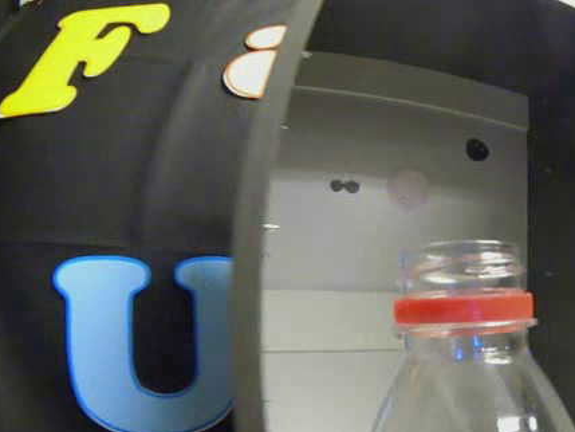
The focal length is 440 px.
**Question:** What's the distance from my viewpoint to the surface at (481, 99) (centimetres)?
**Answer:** 57.2cm

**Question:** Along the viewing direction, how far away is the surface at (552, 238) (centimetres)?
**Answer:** 45.5cm

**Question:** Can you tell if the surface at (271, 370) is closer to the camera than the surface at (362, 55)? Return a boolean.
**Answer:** true

